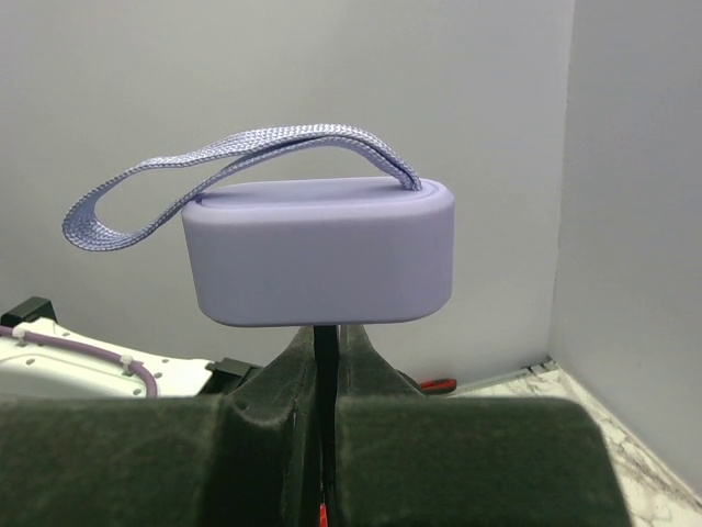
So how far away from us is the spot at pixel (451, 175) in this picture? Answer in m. 0.721 m
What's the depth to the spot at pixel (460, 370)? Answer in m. 0.904 m
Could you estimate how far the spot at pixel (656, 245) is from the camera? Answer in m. 0.604 m
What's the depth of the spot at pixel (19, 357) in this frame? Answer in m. 0.326 m
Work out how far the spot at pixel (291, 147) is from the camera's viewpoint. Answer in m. 0.087 m
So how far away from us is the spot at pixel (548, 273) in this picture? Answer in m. 0.848 m
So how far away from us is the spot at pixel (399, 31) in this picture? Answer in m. 0.615 m
